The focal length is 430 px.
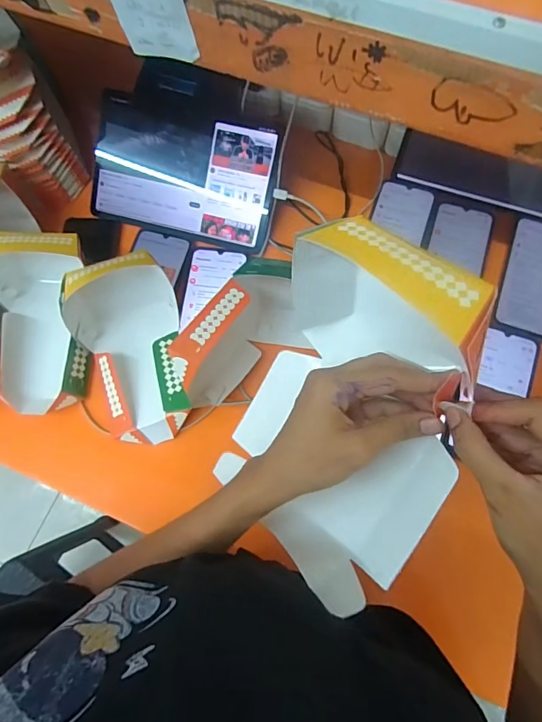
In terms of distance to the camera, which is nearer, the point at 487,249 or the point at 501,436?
the point at 501,436

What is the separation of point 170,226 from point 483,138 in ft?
1.355

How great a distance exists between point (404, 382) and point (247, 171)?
0.399 meters

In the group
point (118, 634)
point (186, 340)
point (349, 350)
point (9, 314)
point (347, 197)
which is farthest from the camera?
point (347, 197)

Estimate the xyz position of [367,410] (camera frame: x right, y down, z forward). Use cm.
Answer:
(7.0, 3.6, 31.0)

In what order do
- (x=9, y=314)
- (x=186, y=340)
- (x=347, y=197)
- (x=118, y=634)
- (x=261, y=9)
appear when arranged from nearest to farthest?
1. (x=118, y=634)
2. (x=261, y=9)
3. (x=186, y=340)
4. (x=9, y=314)
5. (x=347, y=197)

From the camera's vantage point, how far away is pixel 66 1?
0.305 meters

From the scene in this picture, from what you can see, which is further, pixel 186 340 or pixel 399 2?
pixel 186 340

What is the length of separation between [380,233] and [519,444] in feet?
0.525

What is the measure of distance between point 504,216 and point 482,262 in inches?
3.07

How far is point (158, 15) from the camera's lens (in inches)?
11.38

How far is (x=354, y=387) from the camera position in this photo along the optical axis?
0.272 metres

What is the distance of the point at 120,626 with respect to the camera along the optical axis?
0.693 ft

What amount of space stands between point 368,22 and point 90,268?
35.1cm

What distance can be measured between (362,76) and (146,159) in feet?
1.272

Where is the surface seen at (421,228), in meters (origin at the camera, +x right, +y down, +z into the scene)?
(0.204, -0.180, 0.582)

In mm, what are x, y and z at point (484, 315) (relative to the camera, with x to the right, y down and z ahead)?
(106, -23, 215)

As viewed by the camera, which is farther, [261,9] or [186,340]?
[186,340]

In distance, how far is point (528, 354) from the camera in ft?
1.706

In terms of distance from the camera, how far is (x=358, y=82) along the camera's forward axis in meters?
0.275

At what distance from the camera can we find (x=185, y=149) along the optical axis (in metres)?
0.558

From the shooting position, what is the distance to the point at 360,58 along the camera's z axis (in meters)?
0.261

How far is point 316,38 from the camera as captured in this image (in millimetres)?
261
